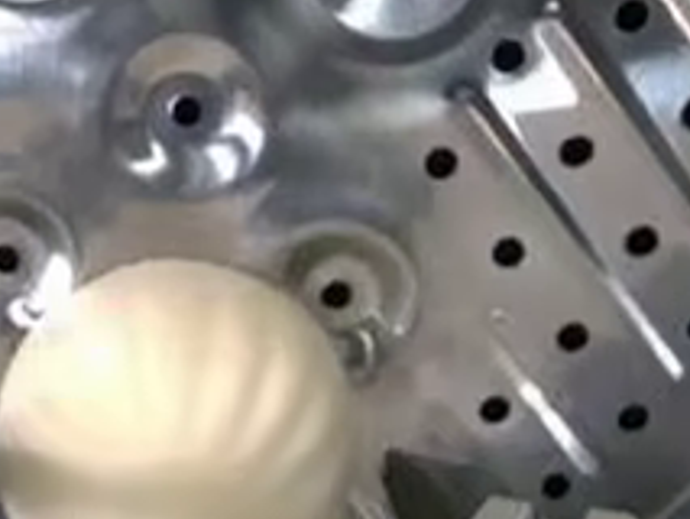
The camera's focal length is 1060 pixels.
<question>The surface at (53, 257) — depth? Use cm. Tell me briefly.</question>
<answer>In camera coordinates, the surface at (53, 257) has a depth of 22.3 centimetres.</answer>
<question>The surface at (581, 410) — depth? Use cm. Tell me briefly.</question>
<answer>In camera coordinates, the surface at (581, 410) has a depth of 25.0 centimetres.</answer>
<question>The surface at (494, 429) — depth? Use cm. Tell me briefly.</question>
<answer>In camera coordinates, the surface at (494, 429) has a depth of 25.0 centimetres.</answer>
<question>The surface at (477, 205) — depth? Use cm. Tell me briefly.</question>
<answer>In camera coordinates, the surface at (477, 205) has a depth of 23.0 centimetres.</answer>
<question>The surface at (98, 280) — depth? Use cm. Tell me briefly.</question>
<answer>In camera coordinates, the surface at (98, 280) has a depth of 21.4 centimetres.</answer>
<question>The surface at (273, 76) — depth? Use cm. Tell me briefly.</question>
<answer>In camera coordinates, the surface at (273, 76) has a depth of 21.5 centimetres.</answer>
